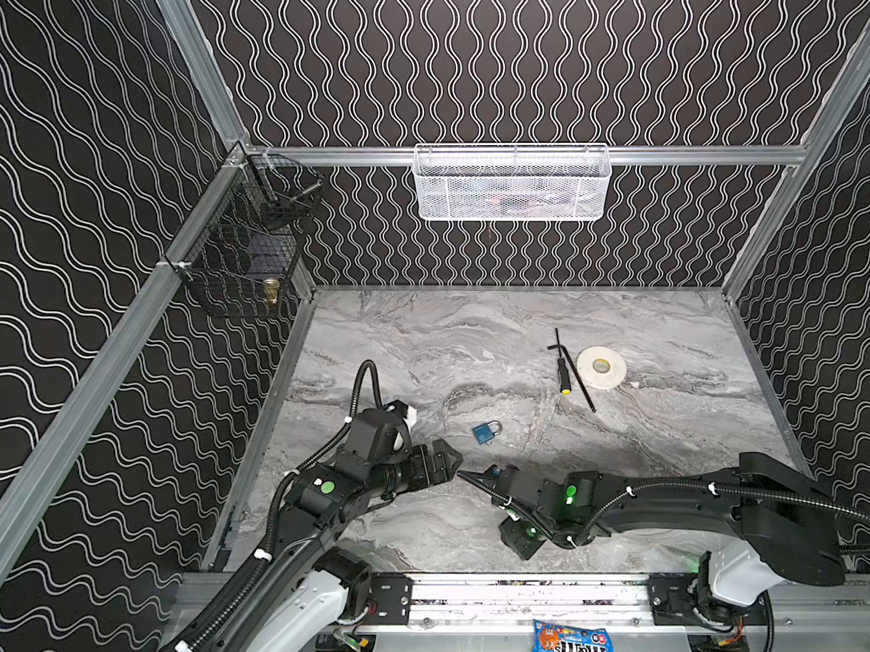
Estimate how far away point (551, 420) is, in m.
0.977
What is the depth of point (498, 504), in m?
0.633
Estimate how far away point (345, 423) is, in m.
0.596
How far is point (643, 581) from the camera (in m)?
0.789
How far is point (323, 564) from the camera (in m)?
0.656
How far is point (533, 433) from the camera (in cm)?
95.7
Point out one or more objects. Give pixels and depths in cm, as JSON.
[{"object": "brass padlock in basket", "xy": [271, 284], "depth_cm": 82.5}, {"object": "white tape roll", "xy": [603, 368], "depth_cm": 106.0}, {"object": "black yellow screwdriver", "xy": [563, 379], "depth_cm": 102.1}, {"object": "black hex key", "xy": [561, 346], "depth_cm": 109.5}, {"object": "black wire basket", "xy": [236, 259], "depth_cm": 94.4}, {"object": "aluminium base rail", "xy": [436, 603], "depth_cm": 76.8}]
